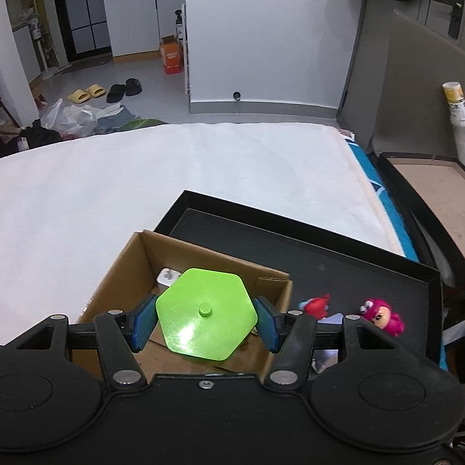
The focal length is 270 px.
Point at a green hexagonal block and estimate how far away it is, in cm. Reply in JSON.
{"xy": [207, 313], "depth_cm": 12.0}
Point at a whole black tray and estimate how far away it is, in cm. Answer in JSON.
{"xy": [322, 260], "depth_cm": 32.7}
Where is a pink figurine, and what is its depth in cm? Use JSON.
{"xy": [376, 310], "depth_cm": 24.9}
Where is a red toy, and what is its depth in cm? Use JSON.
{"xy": [316, 306], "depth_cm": 24.0}
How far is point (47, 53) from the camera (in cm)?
200.7
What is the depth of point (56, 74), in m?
2.09
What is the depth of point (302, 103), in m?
1.34
